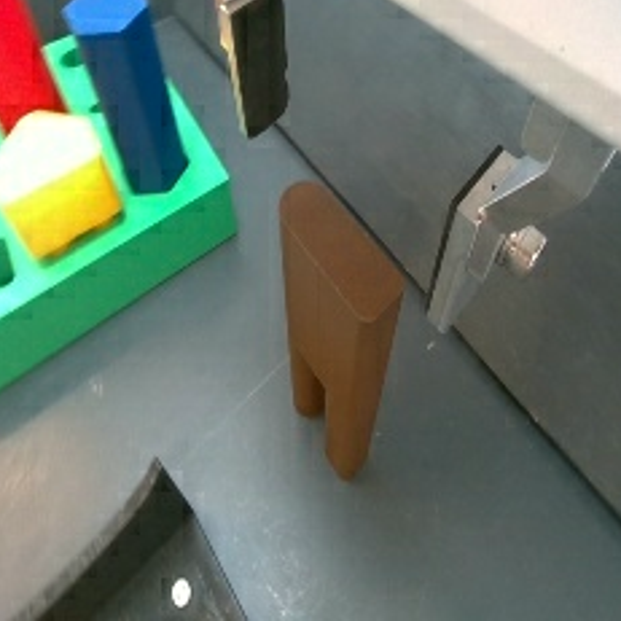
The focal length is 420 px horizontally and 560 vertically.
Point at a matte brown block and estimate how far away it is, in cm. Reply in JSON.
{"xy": [345, 297], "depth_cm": 16.2}
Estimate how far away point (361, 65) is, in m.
0.372
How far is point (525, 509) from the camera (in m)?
0.272
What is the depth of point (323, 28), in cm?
39.5
